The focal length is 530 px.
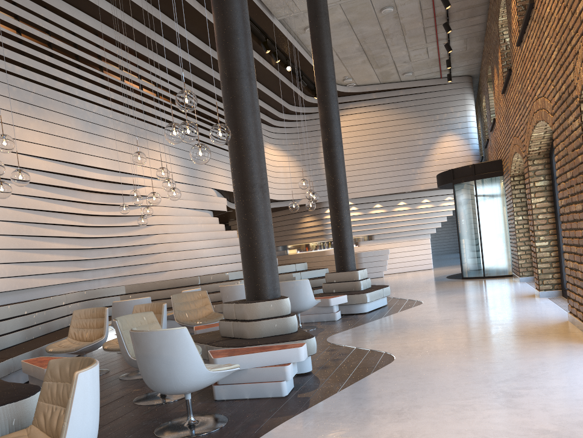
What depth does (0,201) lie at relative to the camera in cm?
679

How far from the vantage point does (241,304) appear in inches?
209

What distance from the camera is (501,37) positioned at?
1103cm

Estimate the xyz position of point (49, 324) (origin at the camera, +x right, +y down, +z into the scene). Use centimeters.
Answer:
(-360, 157, 777)

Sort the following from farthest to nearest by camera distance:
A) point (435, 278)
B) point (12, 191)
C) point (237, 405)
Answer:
point (435, 278)
point (12, 191)
point (237, 405)

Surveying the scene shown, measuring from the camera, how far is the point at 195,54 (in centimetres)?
1178

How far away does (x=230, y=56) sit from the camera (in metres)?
5.59

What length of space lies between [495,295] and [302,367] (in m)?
5.57

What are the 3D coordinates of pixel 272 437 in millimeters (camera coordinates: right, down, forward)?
(-123, 1393, 3280)

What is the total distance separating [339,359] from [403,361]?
75cm

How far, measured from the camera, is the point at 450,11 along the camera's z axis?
41.3 feet

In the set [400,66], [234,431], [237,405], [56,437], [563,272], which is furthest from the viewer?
[400,66]

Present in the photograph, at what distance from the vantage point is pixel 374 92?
57.5 feet

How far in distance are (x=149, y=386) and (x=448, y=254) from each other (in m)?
29.8

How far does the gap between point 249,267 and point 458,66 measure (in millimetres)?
13403

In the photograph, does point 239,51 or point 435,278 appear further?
point 435,278

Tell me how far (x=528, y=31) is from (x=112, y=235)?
724 centimetres

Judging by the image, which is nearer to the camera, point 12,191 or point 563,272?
point 12,191

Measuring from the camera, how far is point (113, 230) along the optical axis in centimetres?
952

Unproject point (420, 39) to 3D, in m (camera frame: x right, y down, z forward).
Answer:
(3.26, -4.51, 14.05)

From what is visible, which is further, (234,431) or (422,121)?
(422,121)

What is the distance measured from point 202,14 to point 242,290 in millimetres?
5407

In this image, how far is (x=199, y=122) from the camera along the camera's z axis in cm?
1257
